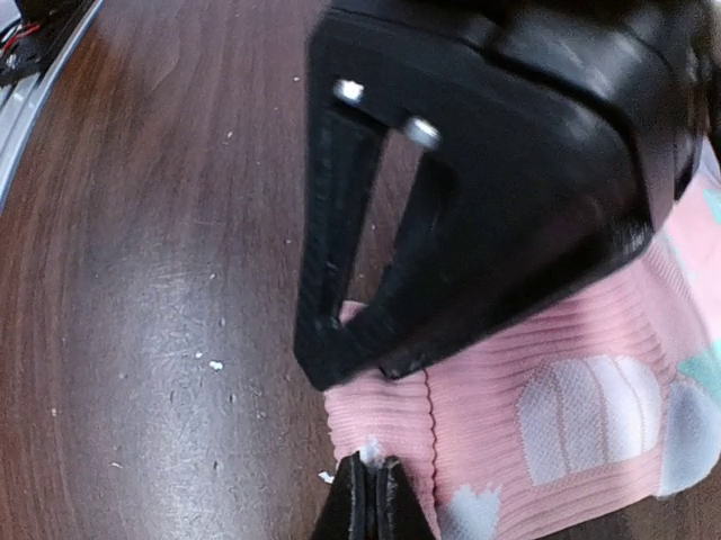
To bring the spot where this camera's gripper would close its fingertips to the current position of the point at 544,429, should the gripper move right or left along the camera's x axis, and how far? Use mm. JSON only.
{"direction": "right", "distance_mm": 57}

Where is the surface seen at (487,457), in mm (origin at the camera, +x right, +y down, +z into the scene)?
(36, 57, 101)

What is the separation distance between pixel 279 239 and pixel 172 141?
78mm

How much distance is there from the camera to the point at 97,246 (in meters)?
0.130

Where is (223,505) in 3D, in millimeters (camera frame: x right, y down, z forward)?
(-44, 74, 97)

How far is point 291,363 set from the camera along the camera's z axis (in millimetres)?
119

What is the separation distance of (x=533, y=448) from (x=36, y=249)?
0.213 meters

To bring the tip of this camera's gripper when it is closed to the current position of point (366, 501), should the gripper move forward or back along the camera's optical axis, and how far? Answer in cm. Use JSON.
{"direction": "back", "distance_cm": 1.9}

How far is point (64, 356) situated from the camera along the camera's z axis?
110 mm

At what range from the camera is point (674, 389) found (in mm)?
116

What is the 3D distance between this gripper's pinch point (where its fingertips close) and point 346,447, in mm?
10

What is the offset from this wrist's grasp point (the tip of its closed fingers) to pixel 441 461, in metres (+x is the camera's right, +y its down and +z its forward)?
(0.019, 0.000, 0.004)

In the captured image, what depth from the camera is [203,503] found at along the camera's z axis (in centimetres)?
9.6

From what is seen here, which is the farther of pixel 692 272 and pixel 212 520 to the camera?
pixel 692 272

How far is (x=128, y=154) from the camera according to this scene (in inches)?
5.94

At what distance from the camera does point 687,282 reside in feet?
0.463

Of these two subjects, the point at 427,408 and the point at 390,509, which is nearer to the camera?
the point at 390,509

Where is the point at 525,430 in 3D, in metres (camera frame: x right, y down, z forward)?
(0.051, 0.052, 0.108)

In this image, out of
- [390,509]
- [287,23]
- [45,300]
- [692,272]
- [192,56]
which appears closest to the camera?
[390,509]

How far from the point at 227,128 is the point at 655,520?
0.252m

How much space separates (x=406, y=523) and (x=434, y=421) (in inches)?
1.70

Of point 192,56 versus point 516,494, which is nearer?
point 516,494

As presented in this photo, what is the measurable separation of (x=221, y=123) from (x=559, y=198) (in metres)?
0.165

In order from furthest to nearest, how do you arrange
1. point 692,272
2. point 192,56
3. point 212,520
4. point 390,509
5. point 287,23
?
point 287,23, point 192,56, point 692,272, point 212,520, point 390,509

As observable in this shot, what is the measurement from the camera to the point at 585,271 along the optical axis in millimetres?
66

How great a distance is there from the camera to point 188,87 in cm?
17.3

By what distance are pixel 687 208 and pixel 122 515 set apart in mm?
289
